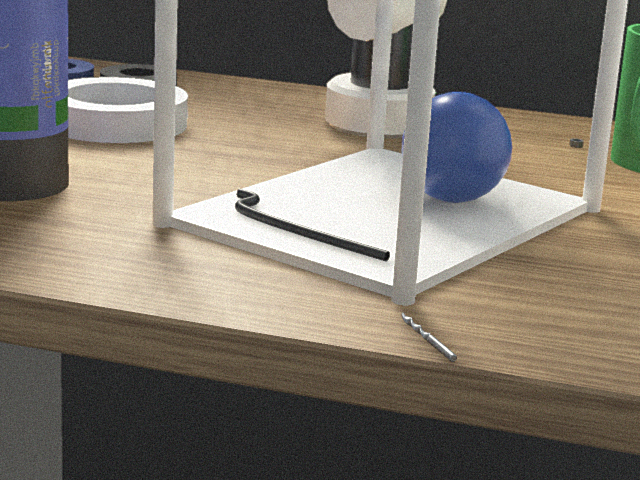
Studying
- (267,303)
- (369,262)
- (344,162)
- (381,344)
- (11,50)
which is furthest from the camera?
(344,162)

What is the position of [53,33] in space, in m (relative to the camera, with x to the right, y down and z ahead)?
(-0.164, -0.127, 0.816)

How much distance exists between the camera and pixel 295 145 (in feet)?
3.27

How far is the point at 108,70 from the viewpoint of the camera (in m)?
1.12

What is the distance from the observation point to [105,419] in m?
1.61

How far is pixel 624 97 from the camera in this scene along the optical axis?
97.9cm

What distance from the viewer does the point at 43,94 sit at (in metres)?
0.82

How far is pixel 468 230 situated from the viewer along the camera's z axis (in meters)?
0.81

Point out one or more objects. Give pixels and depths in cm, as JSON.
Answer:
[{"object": "ball", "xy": [465, 148], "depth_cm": 81.7}]

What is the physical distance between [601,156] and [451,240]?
0.14 m

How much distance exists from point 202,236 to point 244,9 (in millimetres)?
658

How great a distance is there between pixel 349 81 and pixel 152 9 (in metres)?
0.45

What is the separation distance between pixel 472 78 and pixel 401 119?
0.35 m

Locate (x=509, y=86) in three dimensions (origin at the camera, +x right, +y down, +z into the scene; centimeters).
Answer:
(19.3, -15.6, 134.8)

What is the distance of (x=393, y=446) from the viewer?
151.1cm

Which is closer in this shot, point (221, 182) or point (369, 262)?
point (369, 262)

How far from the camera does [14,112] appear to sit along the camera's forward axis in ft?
2.67
